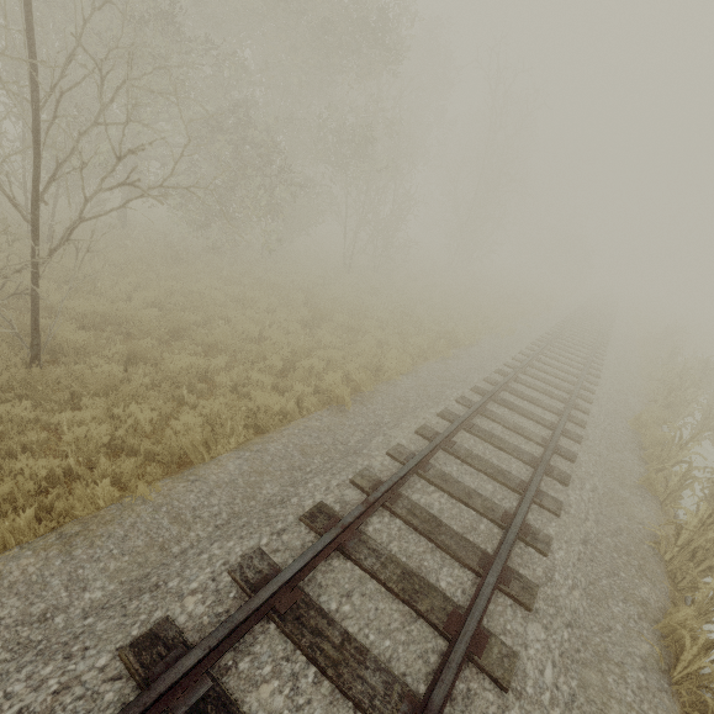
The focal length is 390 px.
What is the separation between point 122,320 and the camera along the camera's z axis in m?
8.80

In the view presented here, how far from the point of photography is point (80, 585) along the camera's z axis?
3471mm

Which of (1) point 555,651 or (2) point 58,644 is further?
(1) point 555,651

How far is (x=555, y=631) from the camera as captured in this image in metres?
4.13

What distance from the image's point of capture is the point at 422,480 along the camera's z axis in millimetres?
5809

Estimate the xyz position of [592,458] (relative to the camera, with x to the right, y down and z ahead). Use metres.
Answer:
(4.70, 2.02, 7.89)

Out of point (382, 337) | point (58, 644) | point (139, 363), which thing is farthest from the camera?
point (382, 337)

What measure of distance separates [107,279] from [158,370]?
533cm

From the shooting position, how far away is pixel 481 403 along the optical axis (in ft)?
27.1

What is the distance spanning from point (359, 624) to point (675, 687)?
341cm

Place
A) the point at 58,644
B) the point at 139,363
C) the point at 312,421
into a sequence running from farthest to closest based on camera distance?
the point at 139,363
the point at 312,421
the point at 58,644

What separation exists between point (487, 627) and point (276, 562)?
220 centimetres

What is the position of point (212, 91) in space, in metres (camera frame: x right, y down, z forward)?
(-5.01, -9.20, 13.68)

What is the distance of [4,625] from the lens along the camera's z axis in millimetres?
3068

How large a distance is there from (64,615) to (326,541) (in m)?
2.26

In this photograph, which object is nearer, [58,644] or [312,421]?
[58,644]

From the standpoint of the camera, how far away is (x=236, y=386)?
7.86 metres

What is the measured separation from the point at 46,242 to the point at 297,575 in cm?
1329

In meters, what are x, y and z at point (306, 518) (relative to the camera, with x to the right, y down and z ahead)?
(-0.58, 1.85, 4.53)

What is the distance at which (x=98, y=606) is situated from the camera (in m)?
3.35

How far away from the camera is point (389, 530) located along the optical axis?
4757 mm

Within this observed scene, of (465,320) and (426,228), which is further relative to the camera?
(426,228)
